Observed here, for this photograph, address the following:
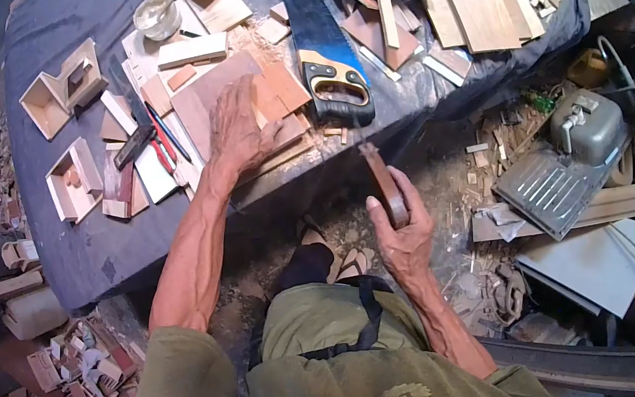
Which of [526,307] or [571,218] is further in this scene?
[526,307]

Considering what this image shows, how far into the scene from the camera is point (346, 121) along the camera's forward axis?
1.676ft

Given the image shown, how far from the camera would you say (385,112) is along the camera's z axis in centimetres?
52.1

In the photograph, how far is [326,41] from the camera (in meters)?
0.51

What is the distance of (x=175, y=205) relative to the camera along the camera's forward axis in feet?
1.70

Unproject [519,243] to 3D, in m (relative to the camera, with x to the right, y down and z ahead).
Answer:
(0.943, 0.202, 1.202)

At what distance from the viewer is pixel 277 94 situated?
465mm

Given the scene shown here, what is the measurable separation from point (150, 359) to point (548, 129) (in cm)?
175.2

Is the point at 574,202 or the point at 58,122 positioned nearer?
the point at 58,122

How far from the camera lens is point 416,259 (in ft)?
1.18

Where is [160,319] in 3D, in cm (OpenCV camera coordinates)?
(-16.8, 13.1, 28.4)

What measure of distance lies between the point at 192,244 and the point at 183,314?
0.266ft

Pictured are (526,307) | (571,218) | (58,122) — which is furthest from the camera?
(526,307)

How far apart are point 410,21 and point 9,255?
90.30 inches

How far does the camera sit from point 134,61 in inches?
19.70

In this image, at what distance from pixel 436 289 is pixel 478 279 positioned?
1140 mm

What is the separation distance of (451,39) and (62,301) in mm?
1061

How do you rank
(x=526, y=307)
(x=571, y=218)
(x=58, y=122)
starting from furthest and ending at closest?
(x=526, y=307) > (x=571, y=218) > (x=58, y=122)

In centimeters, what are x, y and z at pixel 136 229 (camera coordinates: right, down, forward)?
(-34.6, 5.8, 51.9)

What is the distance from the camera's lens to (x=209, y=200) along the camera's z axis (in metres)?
0.36

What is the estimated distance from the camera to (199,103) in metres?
0.48

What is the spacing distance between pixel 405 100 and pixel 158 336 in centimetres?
52.0
